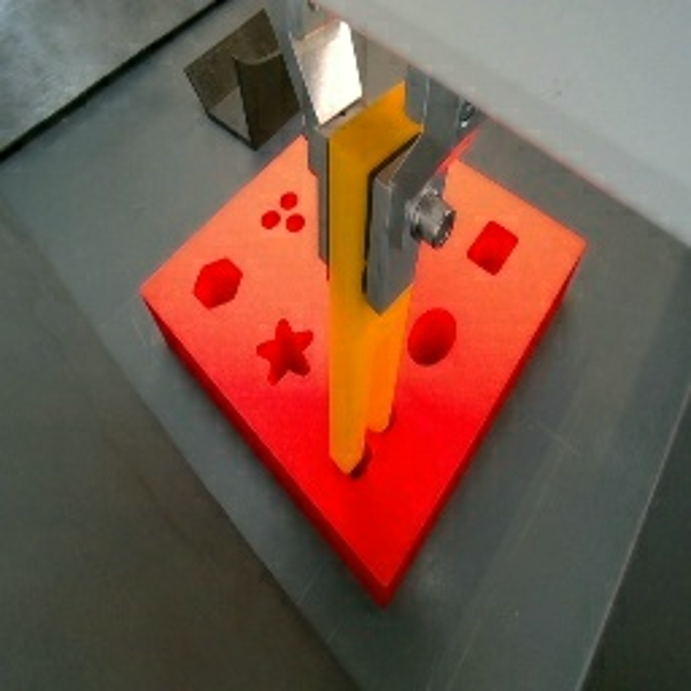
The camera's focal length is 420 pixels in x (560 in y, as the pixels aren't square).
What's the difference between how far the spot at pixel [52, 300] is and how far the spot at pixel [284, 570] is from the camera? 8.3 centimetres farther.
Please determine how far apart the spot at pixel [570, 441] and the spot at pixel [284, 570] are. roughly 20.2 centimetres
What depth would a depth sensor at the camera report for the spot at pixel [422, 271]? 29.4 centimetres from the camera.
